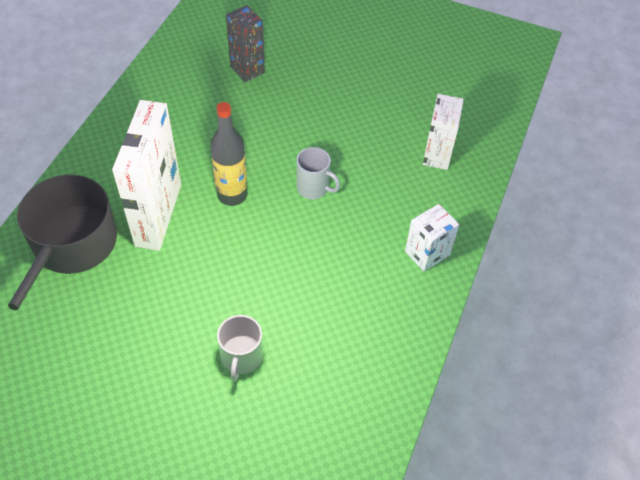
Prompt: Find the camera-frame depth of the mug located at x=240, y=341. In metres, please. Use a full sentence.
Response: In this image, the depth of the mug located at x=240, y=341 is roughly 1.72 metres.

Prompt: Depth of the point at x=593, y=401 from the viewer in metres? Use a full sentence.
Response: The camera's distance to the point at x=593, y=401 comes out to 2.39 metres.

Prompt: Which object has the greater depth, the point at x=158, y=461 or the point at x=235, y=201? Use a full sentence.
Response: Of the point at x=158, y=461 and the point at x=235, y=201, the one with the larger depth is the point at x=235, y=201.

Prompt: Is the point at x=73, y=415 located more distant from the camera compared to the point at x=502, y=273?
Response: no

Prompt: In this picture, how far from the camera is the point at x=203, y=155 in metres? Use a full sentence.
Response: The scene depth at the point at x=203, y=155 is 2.01 metres.

